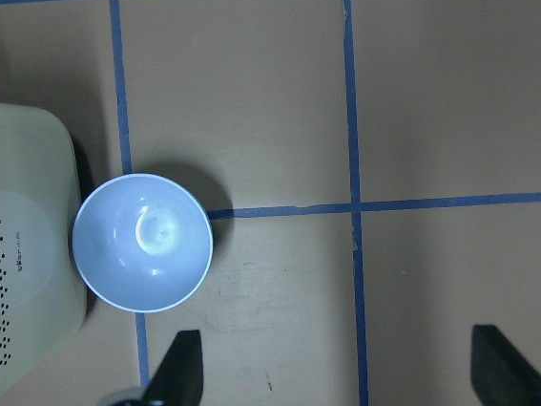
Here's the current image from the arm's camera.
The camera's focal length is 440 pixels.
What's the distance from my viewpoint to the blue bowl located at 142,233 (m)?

0.472

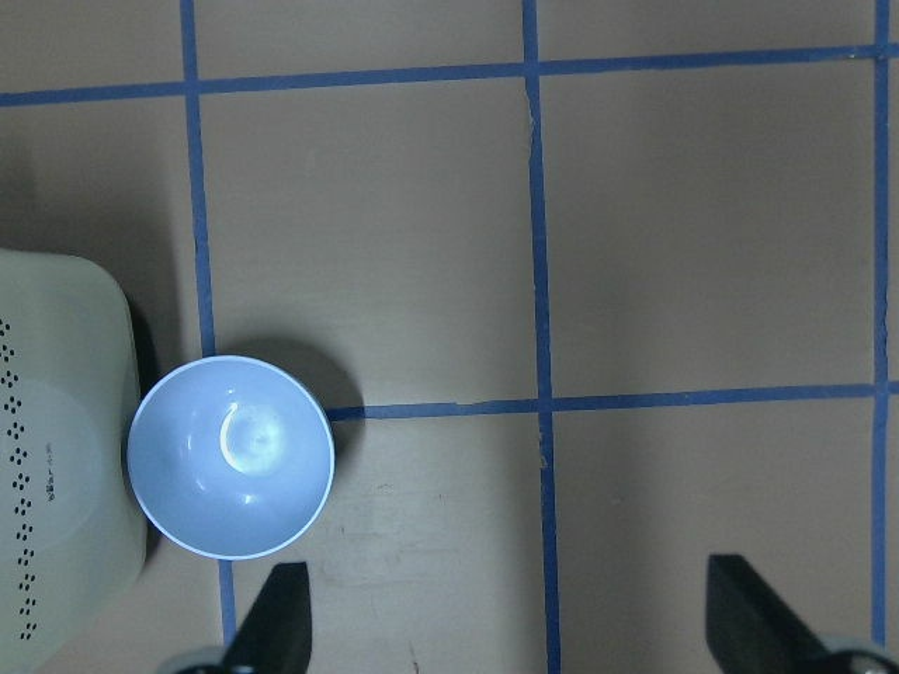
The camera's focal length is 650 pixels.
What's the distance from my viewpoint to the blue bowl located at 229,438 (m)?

0.472

